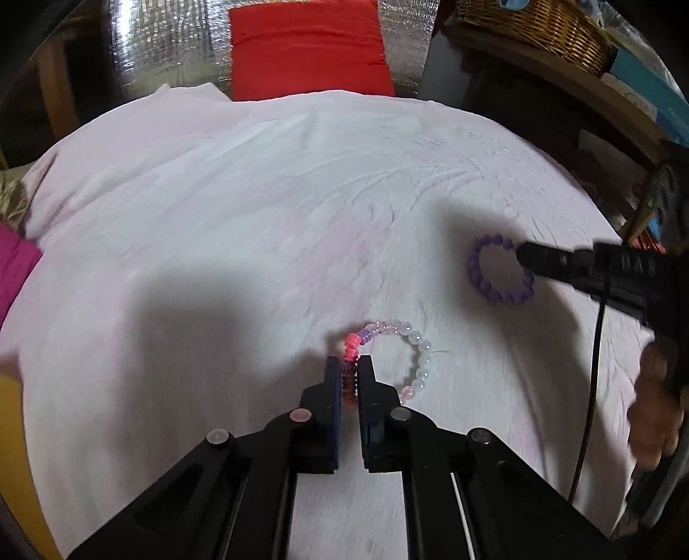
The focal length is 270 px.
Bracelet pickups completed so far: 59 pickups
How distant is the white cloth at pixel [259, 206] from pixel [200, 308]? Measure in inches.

Straight line: 3.8 inches.

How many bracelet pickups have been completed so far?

59 pickups

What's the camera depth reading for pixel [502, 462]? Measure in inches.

Approximately 2.0 inches.

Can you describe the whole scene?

Two beaded bracelets, one purple and one in pink and white tones, lie on a wrinkled white cloth. A black gripper reaches in from the bottom with its jaws at the pink and white bracelet, while another black device and part of a hand appear on the right. Behind the cloth are a red cushion-like item, a shiny silver surface and a wicker basket.

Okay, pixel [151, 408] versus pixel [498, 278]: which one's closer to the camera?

The closer one is pixel [151, 408].

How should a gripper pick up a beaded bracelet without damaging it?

Pinch it gently by a few beads and lift slowly, so the string isn't overstretched.

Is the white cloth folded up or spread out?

It is spread out over the surface, with some wrinkles.

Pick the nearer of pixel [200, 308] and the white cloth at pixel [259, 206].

The closer one is pixel [200, 308].

